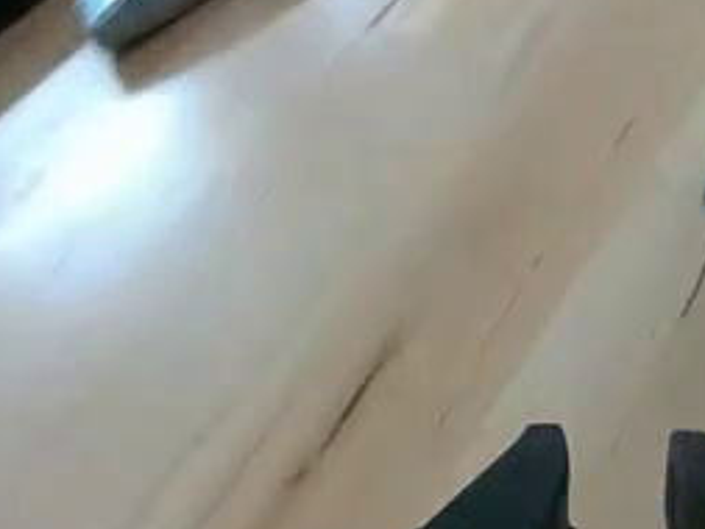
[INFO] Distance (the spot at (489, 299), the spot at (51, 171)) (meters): 0.116
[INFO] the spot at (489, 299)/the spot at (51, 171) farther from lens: spot at (51, 171)
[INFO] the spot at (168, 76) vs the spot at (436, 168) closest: spot at (436, 168)
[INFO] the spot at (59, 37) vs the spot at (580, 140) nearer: spot at (580, 140)
